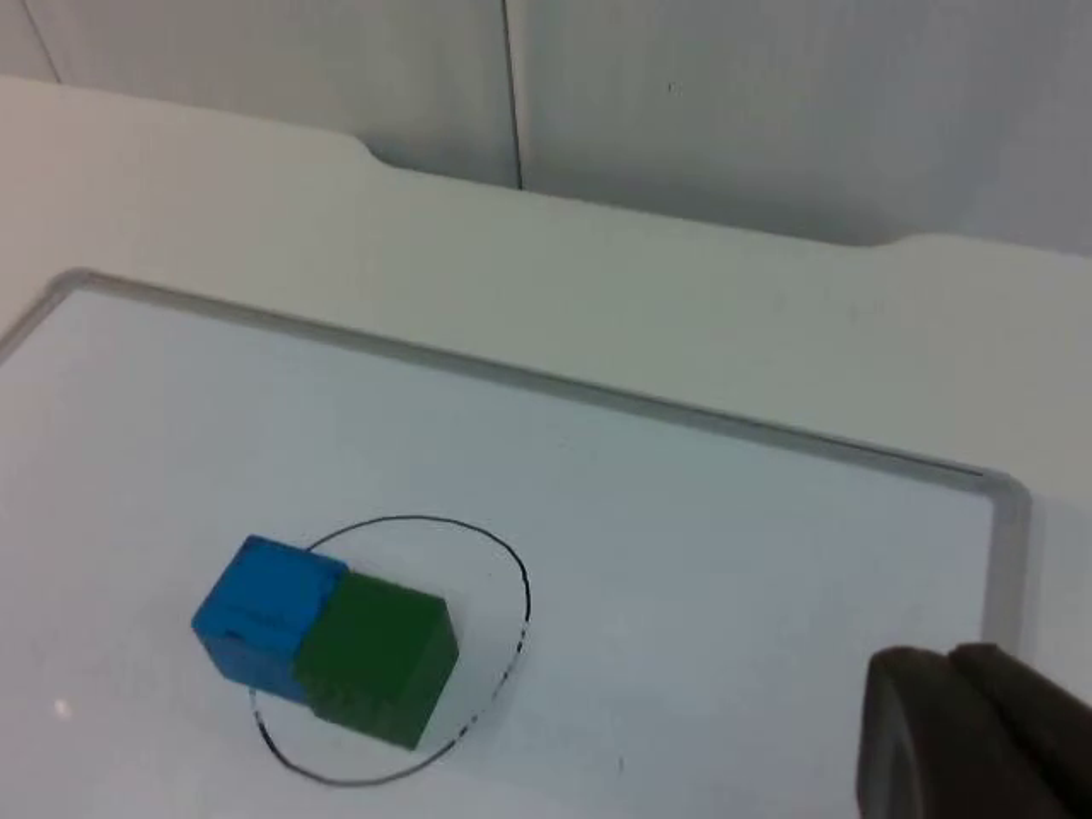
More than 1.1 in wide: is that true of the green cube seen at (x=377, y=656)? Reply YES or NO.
YES
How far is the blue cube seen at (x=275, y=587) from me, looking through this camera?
The distance from the camera to the blue cube seen at (x=275, y=587) is 43.8 cm.
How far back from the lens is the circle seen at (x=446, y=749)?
In camera coordinates, the circle seen at (x=446, y=749) has a depth of 44.1 cm.
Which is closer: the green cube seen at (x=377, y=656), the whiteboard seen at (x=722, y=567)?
When the green cube seen at (x=377, y=656) and the whiteboard seen at (x=722, y=567) are compared by distance to the camera, the closer is the green cube.
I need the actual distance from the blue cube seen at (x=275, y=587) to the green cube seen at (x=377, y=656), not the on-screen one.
distance from the blue cube seen at (x=275, y=587) to the green cube seen at (x=377, y=656) is roughly 5.6 cm
